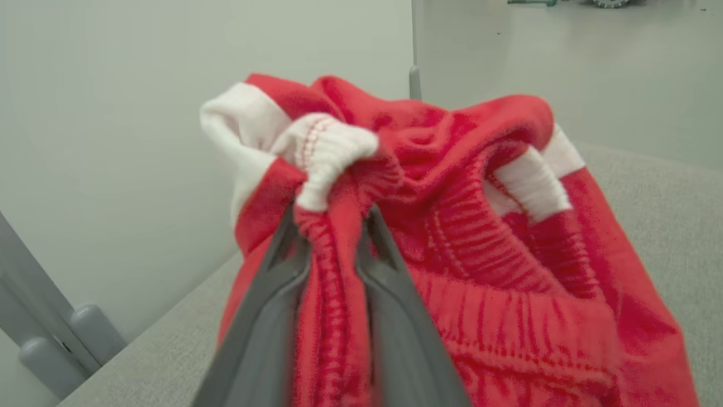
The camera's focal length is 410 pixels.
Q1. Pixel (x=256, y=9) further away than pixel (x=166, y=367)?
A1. yep

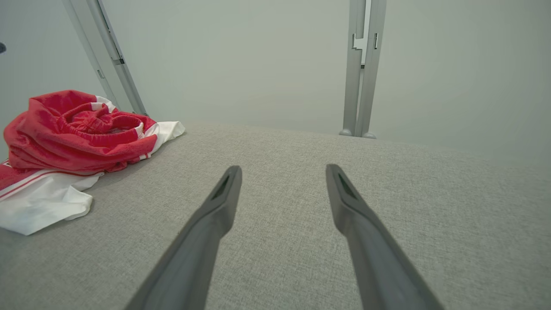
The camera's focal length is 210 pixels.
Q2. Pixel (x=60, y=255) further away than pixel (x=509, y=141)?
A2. nope

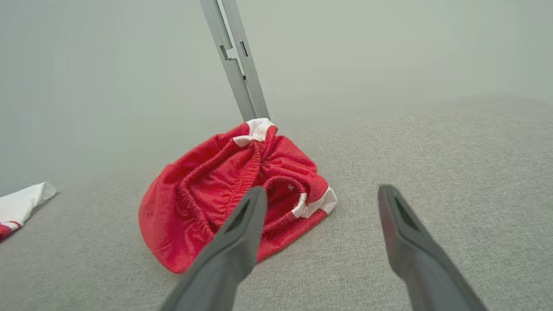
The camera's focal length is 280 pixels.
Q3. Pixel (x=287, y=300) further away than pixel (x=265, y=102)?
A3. nope

